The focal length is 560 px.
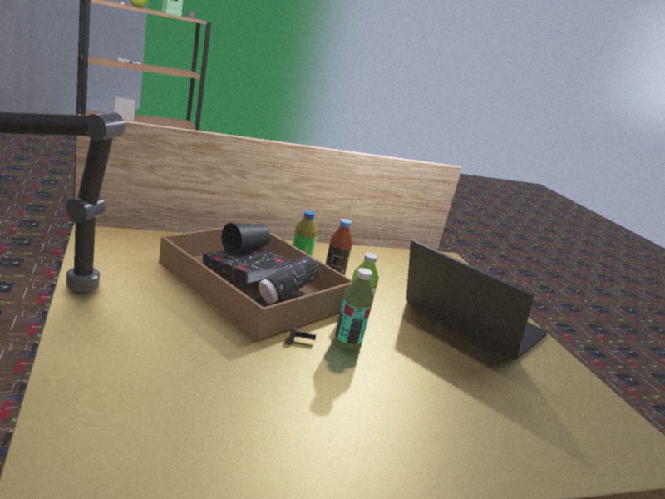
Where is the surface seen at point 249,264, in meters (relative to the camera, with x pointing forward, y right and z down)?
(1.367, -0.203, 0.038)

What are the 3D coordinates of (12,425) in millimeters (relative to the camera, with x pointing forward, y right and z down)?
(1740, -998, 548)

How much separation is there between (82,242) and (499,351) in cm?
98.9

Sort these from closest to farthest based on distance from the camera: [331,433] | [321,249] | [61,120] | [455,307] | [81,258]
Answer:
[331,433]
[61,120]
[81,258]
[455,307]
[321,249]

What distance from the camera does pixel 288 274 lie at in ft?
4.329

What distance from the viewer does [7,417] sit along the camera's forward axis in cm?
176.7

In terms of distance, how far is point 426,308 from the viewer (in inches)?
57.73

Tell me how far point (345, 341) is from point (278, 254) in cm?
42.0

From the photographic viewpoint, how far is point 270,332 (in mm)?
1214

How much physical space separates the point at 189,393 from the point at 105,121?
1.778 feet

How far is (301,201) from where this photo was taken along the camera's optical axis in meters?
1.852

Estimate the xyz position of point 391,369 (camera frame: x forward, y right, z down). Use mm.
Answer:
(1193, 127, 257)

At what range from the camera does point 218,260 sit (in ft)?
4.602

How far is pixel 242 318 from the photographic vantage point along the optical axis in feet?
3.999

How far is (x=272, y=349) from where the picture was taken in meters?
1.170

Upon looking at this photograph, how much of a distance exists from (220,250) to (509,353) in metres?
0.780

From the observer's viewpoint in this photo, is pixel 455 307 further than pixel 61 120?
Yes

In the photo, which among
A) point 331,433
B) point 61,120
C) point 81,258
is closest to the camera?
point 331,433

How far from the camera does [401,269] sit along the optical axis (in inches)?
67.67

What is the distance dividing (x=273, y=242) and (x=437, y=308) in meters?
0.486

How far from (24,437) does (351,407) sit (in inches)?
21.17

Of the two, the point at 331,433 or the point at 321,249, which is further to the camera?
the point at 321,249

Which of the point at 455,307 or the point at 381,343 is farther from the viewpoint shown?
the point at 455,307
